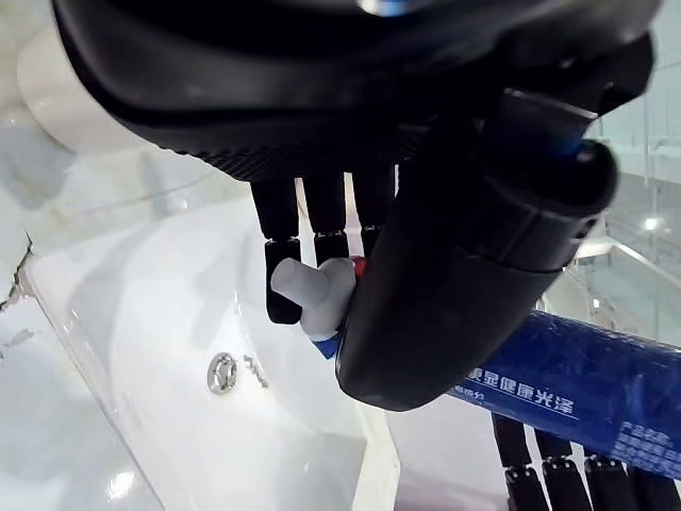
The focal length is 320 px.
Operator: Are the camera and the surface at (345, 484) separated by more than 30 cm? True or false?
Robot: True
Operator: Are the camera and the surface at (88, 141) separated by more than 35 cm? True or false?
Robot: False
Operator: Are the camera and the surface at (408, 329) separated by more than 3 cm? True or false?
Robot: True
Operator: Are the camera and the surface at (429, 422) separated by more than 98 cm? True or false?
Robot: False
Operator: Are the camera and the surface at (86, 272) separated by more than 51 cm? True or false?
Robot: False
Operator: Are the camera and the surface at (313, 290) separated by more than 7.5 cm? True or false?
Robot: True
